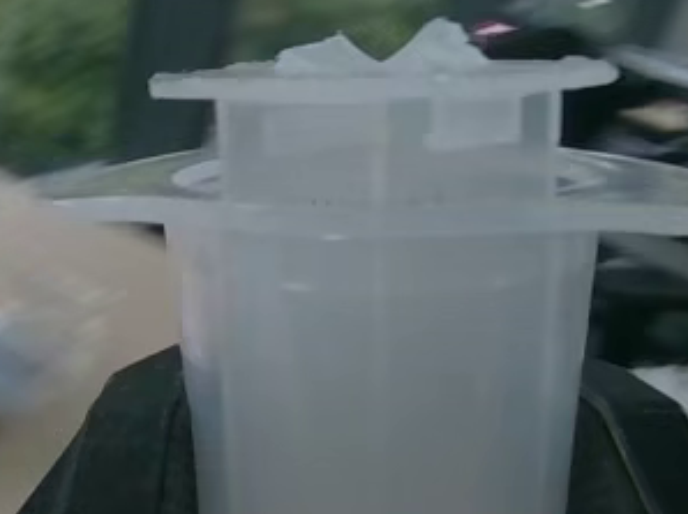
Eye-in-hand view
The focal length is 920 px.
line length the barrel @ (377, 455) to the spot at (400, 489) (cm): 0.4
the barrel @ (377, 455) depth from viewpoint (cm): 7.6
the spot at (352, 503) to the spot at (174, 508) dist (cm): 1.5
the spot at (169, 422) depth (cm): 7.8
